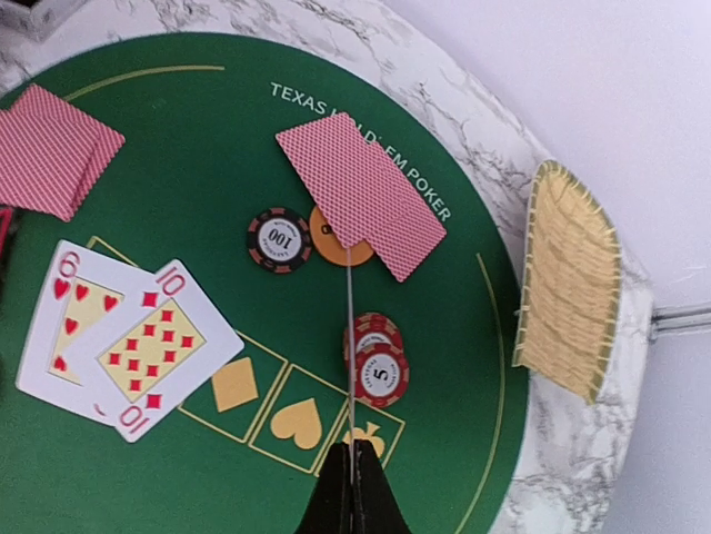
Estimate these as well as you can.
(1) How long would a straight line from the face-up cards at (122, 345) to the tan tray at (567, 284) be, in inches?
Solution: 14.7 inches
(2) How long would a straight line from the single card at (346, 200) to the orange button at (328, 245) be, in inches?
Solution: 1.3 inches
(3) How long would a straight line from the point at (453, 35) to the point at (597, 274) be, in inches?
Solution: 11.5 inches
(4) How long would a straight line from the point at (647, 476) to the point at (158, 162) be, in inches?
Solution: 26.0 inches
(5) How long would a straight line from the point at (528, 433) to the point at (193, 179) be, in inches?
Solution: 13.0 inches
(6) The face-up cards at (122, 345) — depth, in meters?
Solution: 0.180 meters
